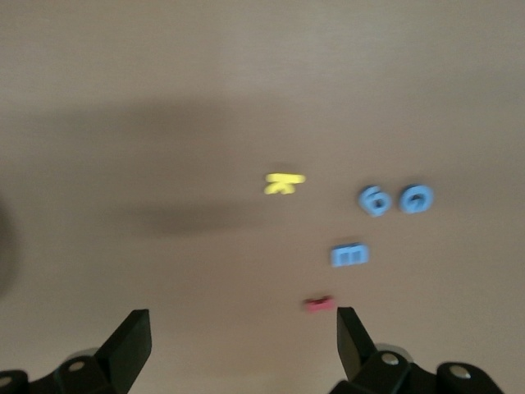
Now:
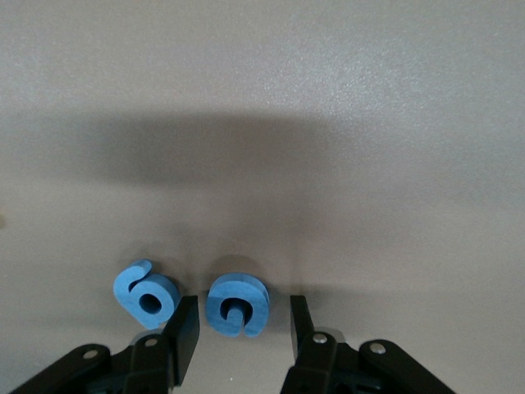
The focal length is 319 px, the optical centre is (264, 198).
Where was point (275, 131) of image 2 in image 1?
[433, 117]
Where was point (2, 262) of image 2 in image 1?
[303, 197]
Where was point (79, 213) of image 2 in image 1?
[343, 168]
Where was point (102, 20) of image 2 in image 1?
[361, 79]
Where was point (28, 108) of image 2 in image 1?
[323, 122]
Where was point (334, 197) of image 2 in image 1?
[457, 142]
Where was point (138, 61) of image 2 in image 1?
[375, 95]
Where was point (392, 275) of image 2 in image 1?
[481, 173]
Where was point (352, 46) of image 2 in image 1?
[466, 77]
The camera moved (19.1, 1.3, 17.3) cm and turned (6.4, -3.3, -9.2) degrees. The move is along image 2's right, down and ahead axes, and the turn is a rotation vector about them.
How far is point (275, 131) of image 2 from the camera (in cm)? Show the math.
Same point in image 1: (433, 117)
Lens distortion: small
Without the rotation = (433, 117) rotated by (-6.4, 3.3, 9.2) degrees = (462, 182)
Shift in x = 462 − 275 = 187 px
Pixels from centre = 462 − 264 = 198 px
Depth = (focal length × move right − pixels from centre × move ahead) ÷ shift = (319 × 19.1 − 198 × 17.3) ÷ 187 = (6092.9 − 3425.4) ÷ 187 = 2667.5 ÷ 187 = 14.3 cm
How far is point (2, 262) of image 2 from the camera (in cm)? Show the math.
Same point in image 1: (303, 197)
Lens distortion: small
Without the rotation = (303, 197) rotated by (-6.4, 3.3, 9.2) degrees = (319, 241)
Shift in x = 319 − 2 = 317 px
Pixels from centre = 319 − 264 = 55 px
Depth = (focal length × move right − pixels from centre × move ahead) ÷ shift = (319 × 19.1 − 55 × 17.3) ÷ 317 = (6092.9 − 951.5) ÷ 317 = 5141.4 ÷ 317 = 16.2 cm
